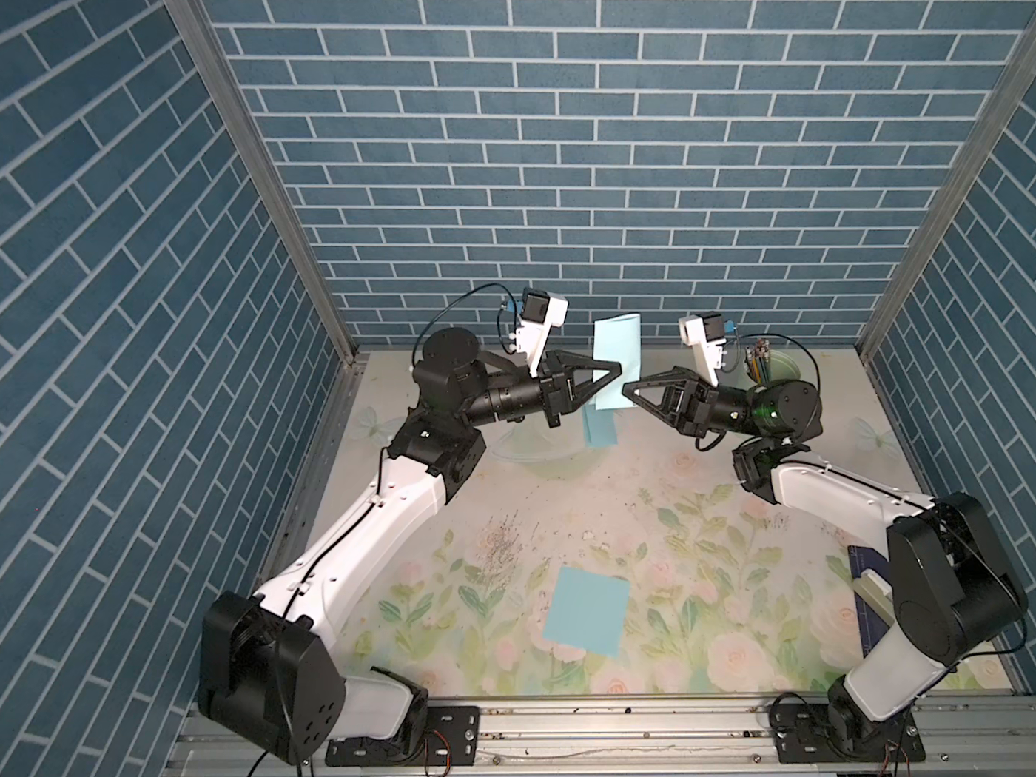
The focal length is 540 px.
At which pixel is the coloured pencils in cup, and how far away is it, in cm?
(756, 357), 98.1 cm
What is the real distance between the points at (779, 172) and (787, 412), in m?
0.539
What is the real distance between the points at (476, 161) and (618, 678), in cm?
86.2
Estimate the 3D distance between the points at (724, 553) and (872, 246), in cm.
66.0
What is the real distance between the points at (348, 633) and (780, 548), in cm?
71.6
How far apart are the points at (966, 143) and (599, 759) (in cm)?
111.9
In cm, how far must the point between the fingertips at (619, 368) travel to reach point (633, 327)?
5.2
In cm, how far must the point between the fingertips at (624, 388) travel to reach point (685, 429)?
9.0
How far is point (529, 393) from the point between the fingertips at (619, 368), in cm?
11.4
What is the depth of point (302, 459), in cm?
108.8
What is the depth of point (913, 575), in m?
0.472
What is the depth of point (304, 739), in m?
0.425
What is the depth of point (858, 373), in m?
1.218
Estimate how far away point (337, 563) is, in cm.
45.5
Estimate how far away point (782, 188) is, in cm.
97.1
